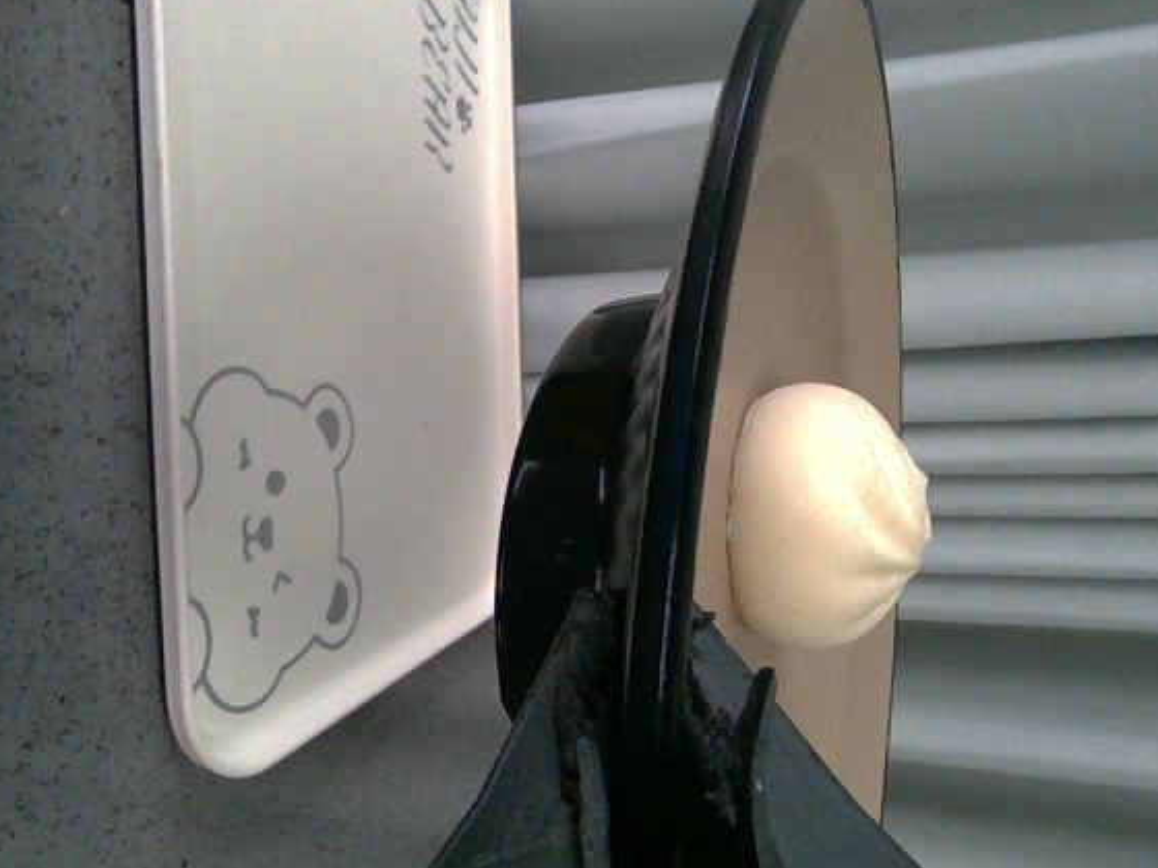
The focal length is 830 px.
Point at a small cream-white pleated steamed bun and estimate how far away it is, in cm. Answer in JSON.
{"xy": [826, 513], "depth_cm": 15.8}
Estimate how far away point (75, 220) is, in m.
0.216
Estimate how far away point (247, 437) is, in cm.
27.6
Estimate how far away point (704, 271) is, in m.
0.081
